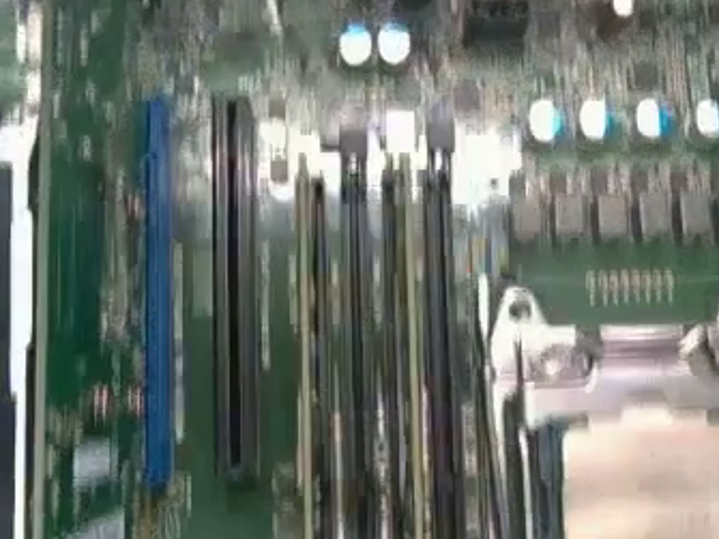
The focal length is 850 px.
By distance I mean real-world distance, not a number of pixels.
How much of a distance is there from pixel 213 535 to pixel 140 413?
0.035 meters

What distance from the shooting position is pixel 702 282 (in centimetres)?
20.5

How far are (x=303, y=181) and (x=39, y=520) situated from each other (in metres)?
0.104

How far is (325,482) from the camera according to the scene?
0.646 ft

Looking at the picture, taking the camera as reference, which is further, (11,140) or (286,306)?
(286,306)

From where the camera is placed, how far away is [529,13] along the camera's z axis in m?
0.213

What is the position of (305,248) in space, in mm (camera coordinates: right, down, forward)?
(-13, -5, 205)

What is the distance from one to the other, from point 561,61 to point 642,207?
43mm

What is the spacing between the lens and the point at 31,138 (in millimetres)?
141

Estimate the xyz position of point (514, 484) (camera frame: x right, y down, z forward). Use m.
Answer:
(0.036, 0.050, 0.196)

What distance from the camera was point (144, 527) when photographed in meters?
0.187

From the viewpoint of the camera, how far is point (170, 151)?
0.688 feet

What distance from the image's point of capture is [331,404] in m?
0.199

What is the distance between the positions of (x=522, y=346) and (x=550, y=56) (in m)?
0.074

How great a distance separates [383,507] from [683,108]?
12.4 cm

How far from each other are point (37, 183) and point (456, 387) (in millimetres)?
106

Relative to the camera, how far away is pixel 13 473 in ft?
0.430

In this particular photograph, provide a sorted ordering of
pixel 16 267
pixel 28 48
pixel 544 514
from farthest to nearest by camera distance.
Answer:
pixel 28 48 > pixel 544 514 > pixel 16 267

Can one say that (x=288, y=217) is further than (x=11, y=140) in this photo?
Yes

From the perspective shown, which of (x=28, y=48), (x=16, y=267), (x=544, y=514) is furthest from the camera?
(x=28, y=48)

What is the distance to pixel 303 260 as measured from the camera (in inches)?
8.05

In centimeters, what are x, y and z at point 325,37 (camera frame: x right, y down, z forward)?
(-0.8, -5.8, 21.5)
